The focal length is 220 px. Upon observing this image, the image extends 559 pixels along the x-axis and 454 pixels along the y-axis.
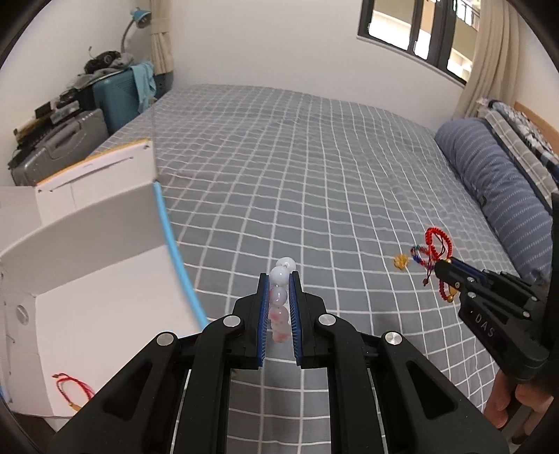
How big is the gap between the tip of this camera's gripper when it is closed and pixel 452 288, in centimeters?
16.7

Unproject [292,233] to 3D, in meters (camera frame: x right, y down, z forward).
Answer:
(0.024, 0.006, 0.366)

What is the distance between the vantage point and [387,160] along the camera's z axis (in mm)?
665

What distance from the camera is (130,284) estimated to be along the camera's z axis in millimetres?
255

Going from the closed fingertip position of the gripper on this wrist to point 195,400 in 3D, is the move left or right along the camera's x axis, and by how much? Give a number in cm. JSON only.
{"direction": "left", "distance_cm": 2.1}

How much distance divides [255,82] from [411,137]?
825 mm

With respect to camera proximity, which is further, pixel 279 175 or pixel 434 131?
pixel 434 131

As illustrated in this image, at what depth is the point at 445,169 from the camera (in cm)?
72.0

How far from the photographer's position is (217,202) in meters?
0.404

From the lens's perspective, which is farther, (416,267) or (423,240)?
(423,240)

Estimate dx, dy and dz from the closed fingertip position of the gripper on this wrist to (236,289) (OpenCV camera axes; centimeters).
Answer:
(-5.6, 4.6, 14.9)

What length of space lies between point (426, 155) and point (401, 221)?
584mm

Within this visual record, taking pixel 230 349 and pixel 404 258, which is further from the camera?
pixel 404 258

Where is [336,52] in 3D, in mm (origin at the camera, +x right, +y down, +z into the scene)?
(288, -870, 760)

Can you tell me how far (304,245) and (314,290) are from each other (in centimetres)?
8.4

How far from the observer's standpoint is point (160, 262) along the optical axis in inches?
11.38

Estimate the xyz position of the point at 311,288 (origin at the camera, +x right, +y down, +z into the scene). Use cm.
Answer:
(4.7, 8.4, 29.5)

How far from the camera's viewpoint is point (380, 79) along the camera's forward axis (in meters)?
0.814

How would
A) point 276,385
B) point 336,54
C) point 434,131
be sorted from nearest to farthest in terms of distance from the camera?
1. point 276,385
2. point 336,54
3. point 434,131

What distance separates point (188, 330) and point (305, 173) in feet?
1.420

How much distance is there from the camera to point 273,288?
4.94 inches

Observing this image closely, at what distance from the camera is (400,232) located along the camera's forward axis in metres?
0.406

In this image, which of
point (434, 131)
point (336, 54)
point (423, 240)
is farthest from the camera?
point (434, 131)

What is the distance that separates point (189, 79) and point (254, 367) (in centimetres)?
132.4

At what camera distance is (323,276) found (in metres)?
0.312

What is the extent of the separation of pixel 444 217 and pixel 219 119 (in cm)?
83.4

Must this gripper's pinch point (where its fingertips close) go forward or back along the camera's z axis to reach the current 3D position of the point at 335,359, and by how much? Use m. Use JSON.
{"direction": "back", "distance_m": 0.074}
